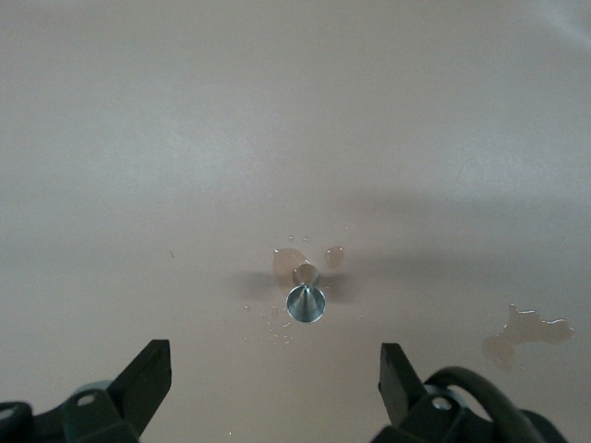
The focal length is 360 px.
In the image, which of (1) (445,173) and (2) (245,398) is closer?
(1) (445,173)

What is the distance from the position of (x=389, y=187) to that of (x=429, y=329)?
0.762 ft

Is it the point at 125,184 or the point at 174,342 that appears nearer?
the point at 125,184

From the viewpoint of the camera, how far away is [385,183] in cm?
52.6

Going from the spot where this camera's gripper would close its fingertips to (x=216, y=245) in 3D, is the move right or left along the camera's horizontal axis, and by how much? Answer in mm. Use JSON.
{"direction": "left", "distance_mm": 113}

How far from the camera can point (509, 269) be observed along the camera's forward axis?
1.779 ft

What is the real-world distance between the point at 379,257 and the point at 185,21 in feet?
1.436

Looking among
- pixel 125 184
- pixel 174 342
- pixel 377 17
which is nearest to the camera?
pixel 377 17

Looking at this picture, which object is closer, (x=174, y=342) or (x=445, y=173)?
(x=445, y=173)

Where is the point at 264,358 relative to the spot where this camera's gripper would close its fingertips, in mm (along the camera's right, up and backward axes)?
(-43, -149, -402)

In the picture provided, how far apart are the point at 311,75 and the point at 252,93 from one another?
8.8 centimetres

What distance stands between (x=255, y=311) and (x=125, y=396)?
44.7cm

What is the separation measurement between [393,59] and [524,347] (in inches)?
19.10

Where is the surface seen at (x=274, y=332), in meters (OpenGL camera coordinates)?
(-0.037, -0.168, -0.560)

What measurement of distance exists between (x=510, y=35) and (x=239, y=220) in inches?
18.30

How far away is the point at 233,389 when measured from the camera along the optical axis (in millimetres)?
575

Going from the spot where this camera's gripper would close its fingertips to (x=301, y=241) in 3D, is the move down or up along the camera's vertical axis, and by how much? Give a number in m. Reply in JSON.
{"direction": "up", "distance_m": 0.038}

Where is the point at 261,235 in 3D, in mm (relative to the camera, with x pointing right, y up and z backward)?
(-55, -15, -538)

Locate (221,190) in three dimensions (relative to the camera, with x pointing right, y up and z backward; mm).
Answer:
(-114, 52, -529)

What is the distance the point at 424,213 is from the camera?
53.1cm

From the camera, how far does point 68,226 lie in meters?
0.538

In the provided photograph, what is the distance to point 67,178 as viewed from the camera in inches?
20.79

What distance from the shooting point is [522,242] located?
1.760 feet

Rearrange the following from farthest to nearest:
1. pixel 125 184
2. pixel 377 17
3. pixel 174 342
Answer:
pixel 174 342 → pixel 125 184 → pixel 377 17

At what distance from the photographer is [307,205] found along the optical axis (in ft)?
1.742

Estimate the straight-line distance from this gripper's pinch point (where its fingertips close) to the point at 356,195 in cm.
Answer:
39.1

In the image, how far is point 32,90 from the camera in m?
0.511
